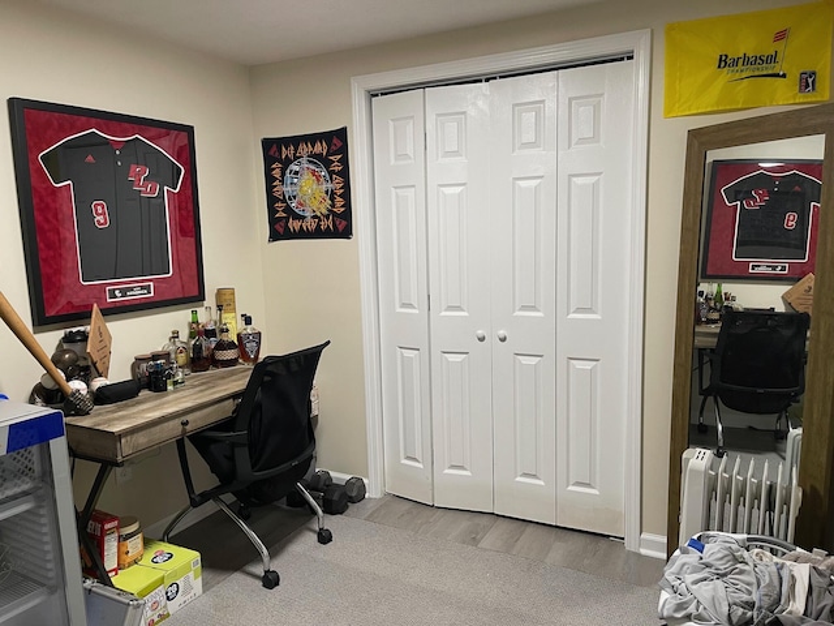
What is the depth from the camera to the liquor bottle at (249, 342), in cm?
319.3
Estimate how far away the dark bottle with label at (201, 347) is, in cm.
301.6
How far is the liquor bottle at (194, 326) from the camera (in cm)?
306.8
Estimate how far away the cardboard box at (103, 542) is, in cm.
241.4
